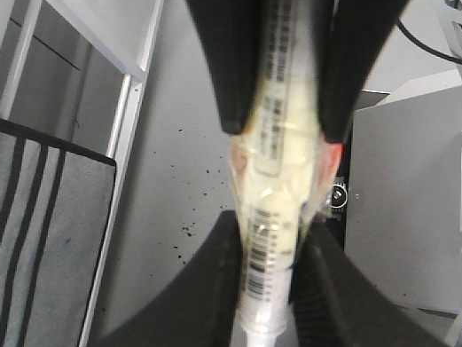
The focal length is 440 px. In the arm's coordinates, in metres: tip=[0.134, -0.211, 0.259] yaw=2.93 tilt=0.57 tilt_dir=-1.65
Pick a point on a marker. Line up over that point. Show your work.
Marker: at (274, 182)
Where the gripper would land: (268, 244)
Offset right in the image ≈ 0.002 m
Offset up in the image ≈ 0.015 m
Image right, in the arm's axes = (cos(yaw), sin(yaw)) = (cos(2.93), sin(2.93)) = (-0.978, 0.210)
Image up, in the arm's axes = (-sin(yaw), cos(yaw)) = (-0.210, -0.978)
Move = offset right × image right + offset up × image up = 0.002 × (-0.978, 0.210) + 0.015 × (-0.210, -0.978) = (-0.005, -0.014) m
Target = tip + move = (0.134, -0.211) + (-0.005, -0.014) = (0.129, -0.225) m
Length of the move = √((-0.005)² + (-0.014)²) = 0.015 m
Lined up already (within 0.02 m)? 0.015 < 0.02, so yes
